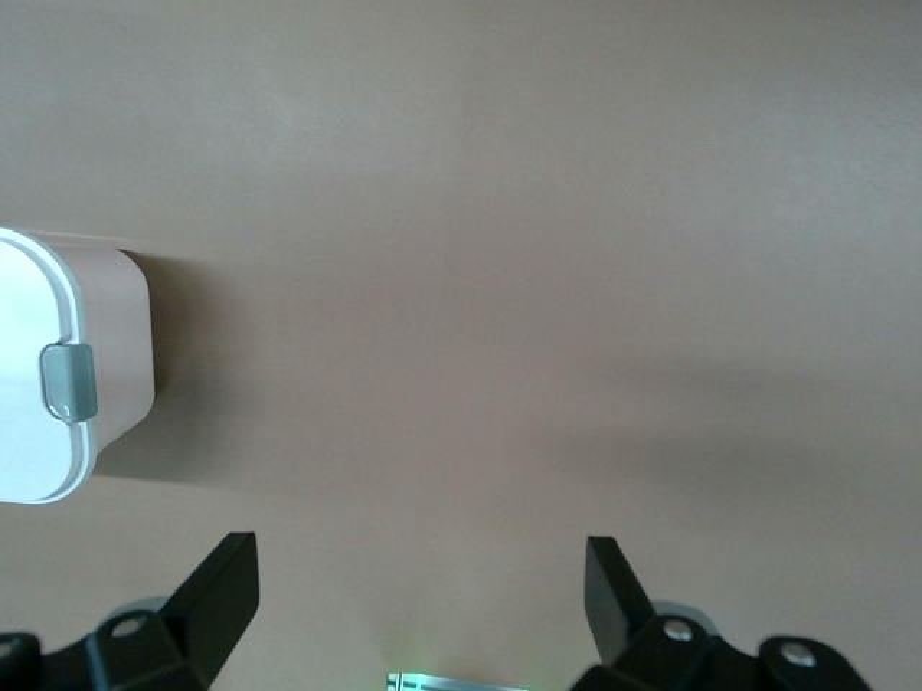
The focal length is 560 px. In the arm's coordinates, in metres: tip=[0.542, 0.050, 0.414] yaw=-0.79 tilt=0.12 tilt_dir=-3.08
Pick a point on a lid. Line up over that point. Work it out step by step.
Lid: pixel (46, 360)
Going straight down, the gripper lands at: (481, 323)
Offset right in the picture ~ -0.333 m
Offset up in the picture ~ -0.001 m
Picture right, in the arm's axes = (cos(yaw), sin(yaw)) = (cos(-0.79), sin(-0.79)) = (0.704, -0.710)
Picture up, in the arm's axes = (-sin(yaw), cos(yaw)) = (0.710, 0.704)
Move = offset right * picture right + offset up * picture up = -0.333 * (0.704, -0.710) + (-0.001) * (0.710, 0.704) = (-0.235, 0.236) m
New position = tip + move = (0.542, 0.050) + (-0.235, 0.236) = (0.307, 0.286) m
Distance to move = sqrt((-0.235)**2 + 0.236**2) = 0.333 m
Already lined up (within 0.02 m)? 0.333 >= 0.02, so no
